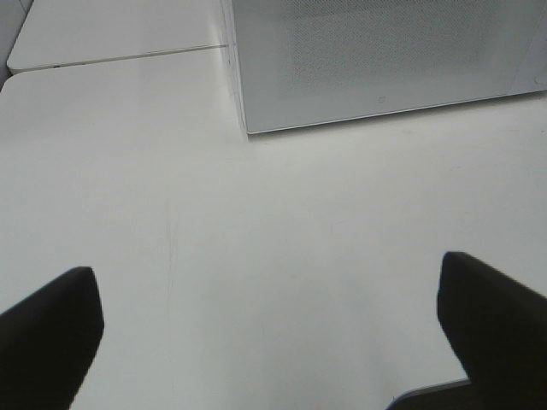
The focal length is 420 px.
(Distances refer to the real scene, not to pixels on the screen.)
distance between the spot at pixel (141, 61) and the spot at pixel (61, 187):
26.7 centimetres
farther item, the spot at pixel (206, 201) vs the spot at pixel (109, 103):
The spot at pixel (109, 103)
depth at the spot at pixel (18, 288):
41.5 centimetres
the spot at pixel (141, 61) observed depth:
67.4 centimetres
Distance (the spot at pixel (109, 103), the spot at pixel (371, 142)):
36.9 centimetres
